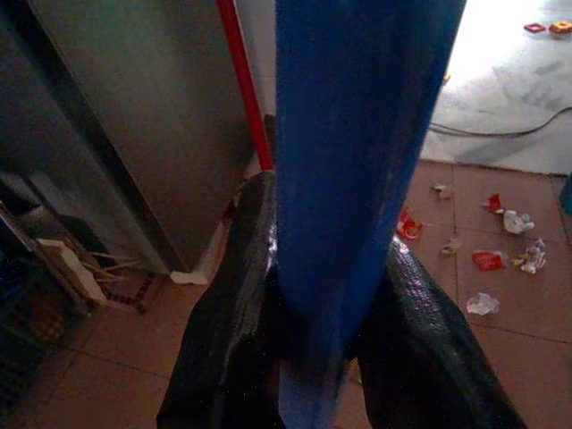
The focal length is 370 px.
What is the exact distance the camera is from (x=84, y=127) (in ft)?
1.91

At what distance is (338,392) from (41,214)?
930mm

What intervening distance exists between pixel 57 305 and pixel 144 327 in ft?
0.66

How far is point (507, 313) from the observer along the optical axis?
2.796 feet

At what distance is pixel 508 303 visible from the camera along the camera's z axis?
0.87 meters

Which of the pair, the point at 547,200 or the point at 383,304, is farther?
the point at 547,200

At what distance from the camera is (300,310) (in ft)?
0.21

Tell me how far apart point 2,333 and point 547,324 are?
116.1 centimetres

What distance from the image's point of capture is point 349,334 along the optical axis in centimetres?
6.9

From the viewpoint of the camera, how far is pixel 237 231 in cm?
7.4

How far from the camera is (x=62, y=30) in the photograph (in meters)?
0.49

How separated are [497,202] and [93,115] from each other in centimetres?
105.9

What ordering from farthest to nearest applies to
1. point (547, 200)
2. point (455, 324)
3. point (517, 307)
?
point (547, 200)
point (517, 307)
point (455, 324)

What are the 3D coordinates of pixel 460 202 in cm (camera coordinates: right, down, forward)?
(51.8, -3.4, 108.5)

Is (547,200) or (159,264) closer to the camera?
(159,264)

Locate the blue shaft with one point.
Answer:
[358, 161]

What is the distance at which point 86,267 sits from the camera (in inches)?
33.37

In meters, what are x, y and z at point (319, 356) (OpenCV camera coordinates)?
(0.006, 0.028, 0.072)
